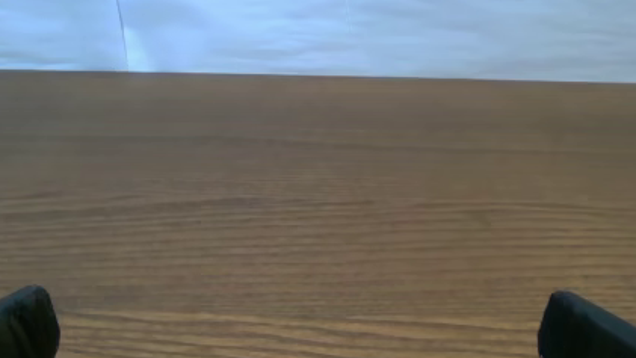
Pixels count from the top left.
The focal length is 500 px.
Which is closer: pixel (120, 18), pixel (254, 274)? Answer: pixel (254, 274)
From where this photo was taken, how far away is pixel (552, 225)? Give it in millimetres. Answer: 402 mm
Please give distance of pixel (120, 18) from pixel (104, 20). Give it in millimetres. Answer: 19 mm
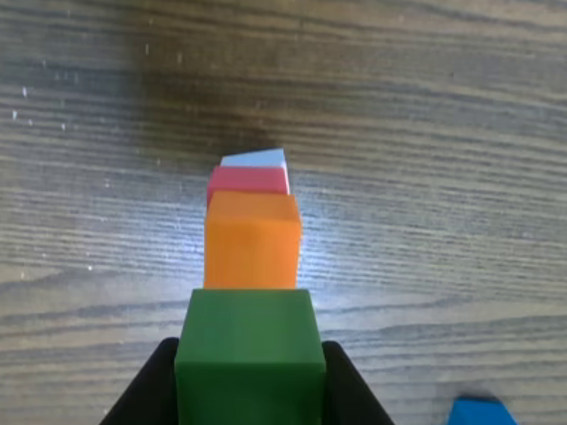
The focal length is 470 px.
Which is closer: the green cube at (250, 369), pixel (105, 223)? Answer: the green cube at (250, 369)
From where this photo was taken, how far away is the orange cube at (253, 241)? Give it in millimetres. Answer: 127 mm
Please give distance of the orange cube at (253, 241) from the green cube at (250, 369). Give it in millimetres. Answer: 49 mm
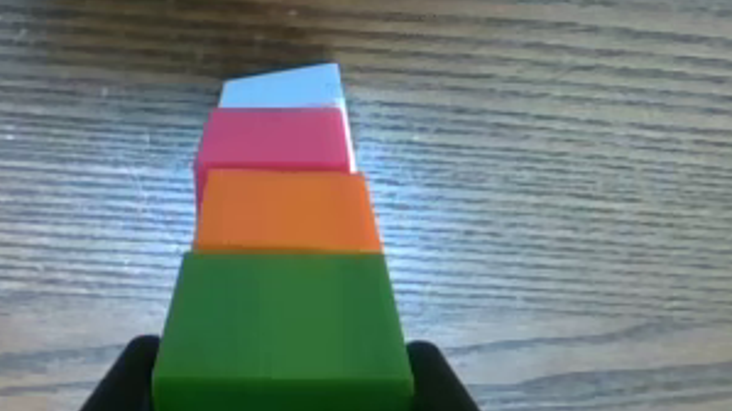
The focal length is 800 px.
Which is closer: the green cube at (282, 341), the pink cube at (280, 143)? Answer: the green cube
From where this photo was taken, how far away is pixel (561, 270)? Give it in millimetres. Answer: 204 mm
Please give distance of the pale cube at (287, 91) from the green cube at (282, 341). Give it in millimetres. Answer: 87 mm
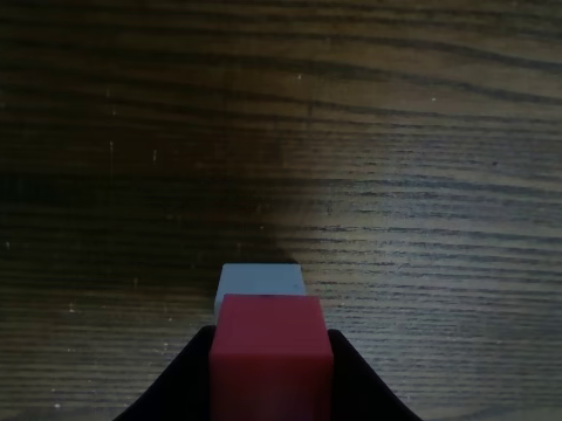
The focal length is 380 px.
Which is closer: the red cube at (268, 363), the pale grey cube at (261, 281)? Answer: the red cube
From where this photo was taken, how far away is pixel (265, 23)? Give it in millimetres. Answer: 108 mm
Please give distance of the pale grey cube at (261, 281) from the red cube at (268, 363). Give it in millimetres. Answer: 42 mm
